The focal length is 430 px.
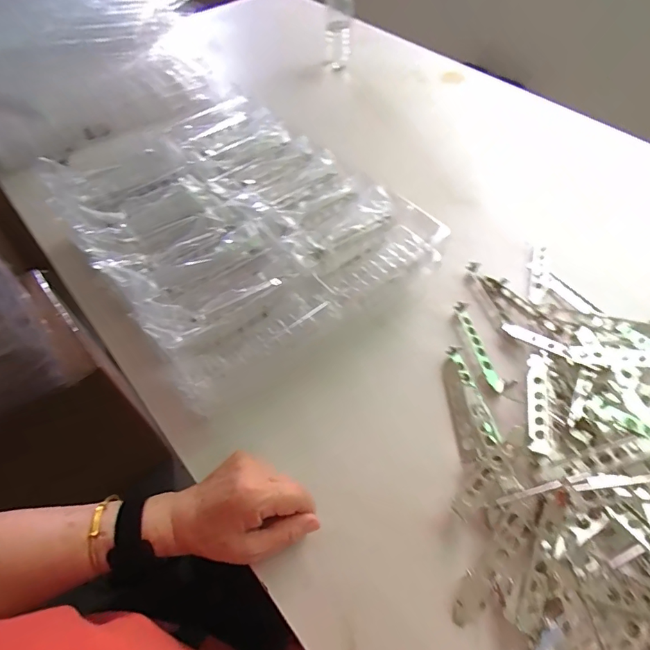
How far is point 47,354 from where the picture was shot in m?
0.72

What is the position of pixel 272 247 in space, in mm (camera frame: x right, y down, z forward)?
(-58, -87, 485)

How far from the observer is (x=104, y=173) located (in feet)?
1.89

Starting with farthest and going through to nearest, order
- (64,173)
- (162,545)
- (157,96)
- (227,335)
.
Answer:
(157,96)
(64,173)
(227,335)
(162,545)

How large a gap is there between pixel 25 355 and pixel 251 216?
46.2cm

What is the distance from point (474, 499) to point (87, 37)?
81.5 cm

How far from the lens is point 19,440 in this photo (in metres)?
0.74

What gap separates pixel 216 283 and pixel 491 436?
332mm

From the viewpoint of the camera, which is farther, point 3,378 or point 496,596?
point 3,378

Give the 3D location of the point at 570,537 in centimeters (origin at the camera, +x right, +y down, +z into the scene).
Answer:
(21.6, 18.7, 38.1)

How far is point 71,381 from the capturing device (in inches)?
30.42

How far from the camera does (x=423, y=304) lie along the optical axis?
551 millimetres

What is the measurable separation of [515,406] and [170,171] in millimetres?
511

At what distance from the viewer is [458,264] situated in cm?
57.8

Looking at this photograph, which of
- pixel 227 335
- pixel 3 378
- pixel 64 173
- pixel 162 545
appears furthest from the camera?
pixel 3 378

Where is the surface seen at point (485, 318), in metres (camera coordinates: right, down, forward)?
(0.204, -0.009, 0.553)

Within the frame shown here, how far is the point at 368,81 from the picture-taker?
89.9 cm

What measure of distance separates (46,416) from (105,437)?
0.12 meters

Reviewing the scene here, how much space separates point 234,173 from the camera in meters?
0.56

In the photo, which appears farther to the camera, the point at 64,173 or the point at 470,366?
the point at 64,173

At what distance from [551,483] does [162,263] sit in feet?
1.48

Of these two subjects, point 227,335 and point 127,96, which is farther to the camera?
point 127,96

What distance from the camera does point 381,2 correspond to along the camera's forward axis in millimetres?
837
